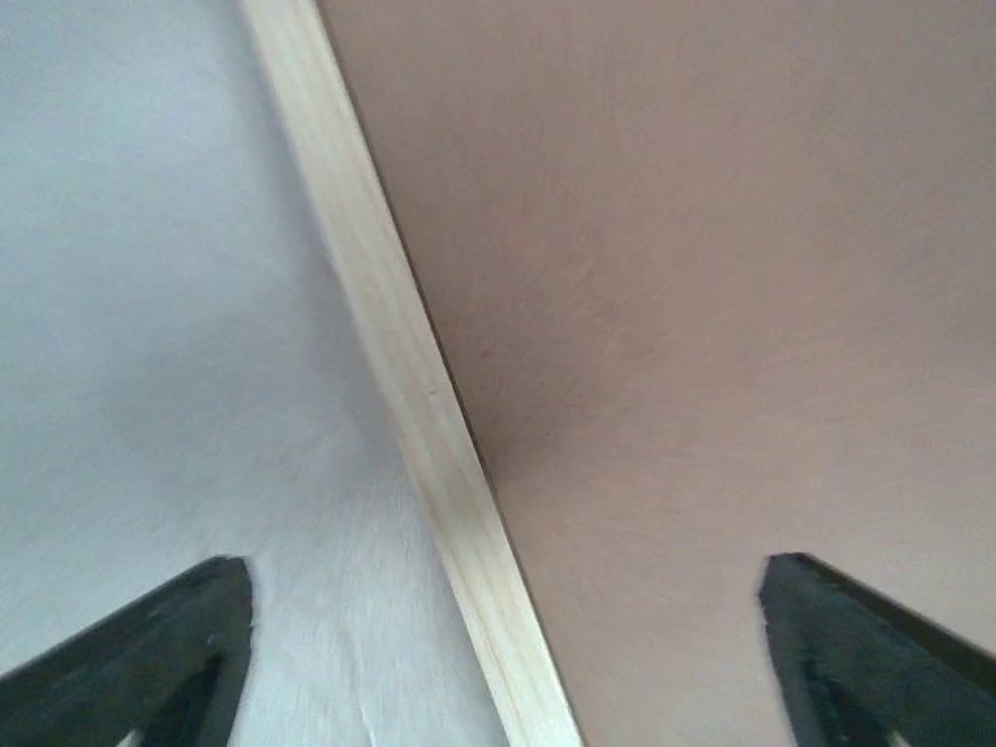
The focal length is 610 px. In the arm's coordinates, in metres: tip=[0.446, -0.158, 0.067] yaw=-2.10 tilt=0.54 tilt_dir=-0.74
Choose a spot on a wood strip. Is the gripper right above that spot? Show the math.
Wood strip: at (291, 42)
Where the gripper would land: (482, 531)
Error right in the picture ≈ -0.046 m
Error up in the picture ≈ 0.121 m
Picture right, in the arm's axes = (cos(yaw), sin(yaw)) = (cos(-2.10), sin(-2.10)) = (-0.505, -0.863)
Picture up, in the arm's axes = (-sin(yaw), cos(yaw)) = (0.863, -0.505)
Move = error right * picture right + error up * picture up = -0.046 * (-0.505, -0.863) + 0.121 * (0.863, -0.505) = (0.128, -0.021) m
New position = tip + move = (0.446, -0.158) + (0.128, -0.021) = (0.574, -0.179) m
Distance to move = sqrt(0.128^2 + (-0.021)^2) = 0.130 m
Lined up (within 0.02 m)? 0.130 >= 0.02, so no
